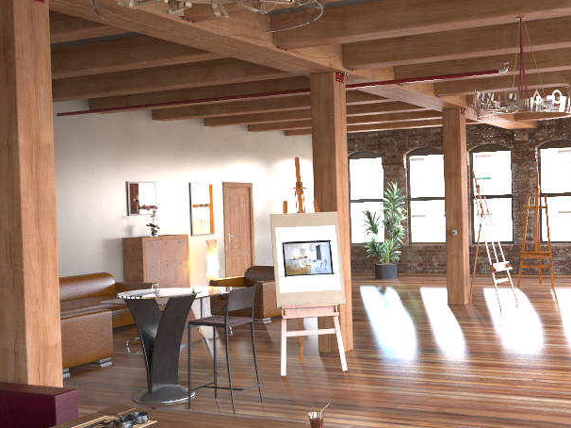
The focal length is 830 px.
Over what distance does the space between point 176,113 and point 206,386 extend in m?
7.49

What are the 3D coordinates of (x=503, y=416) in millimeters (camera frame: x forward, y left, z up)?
(6207, -1650, -1530)

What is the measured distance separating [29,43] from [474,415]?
162 inches

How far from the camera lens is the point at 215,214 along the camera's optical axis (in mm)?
15549

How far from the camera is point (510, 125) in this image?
1622cm

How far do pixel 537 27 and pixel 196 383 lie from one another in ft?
15.5

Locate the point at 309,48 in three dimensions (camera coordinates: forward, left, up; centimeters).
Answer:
(837, -24, 165)

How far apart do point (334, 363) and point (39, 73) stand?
4.49m

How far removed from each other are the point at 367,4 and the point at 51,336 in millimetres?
3872

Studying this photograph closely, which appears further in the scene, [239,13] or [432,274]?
[432,274]

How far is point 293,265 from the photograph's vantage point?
8.33m

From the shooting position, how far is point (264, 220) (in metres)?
17.0

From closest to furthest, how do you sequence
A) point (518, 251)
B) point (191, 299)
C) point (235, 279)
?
point (191, 299) < point (235, 279) < point (518, 251)

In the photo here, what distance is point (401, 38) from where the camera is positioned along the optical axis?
8.67m

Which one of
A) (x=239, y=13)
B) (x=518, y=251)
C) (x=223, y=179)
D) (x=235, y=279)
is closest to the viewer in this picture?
(x=239, y=13)

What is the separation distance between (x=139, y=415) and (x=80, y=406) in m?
3.00

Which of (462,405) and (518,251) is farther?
(518,251)

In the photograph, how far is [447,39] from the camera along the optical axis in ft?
27.7

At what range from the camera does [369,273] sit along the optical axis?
62.3 feet

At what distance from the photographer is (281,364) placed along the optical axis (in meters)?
8.08

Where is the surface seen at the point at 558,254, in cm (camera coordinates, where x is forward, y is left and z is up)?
(1687, -562, -82)

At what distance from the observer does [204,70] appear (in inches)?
390

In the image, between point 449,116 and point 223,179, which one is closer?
point 449,116
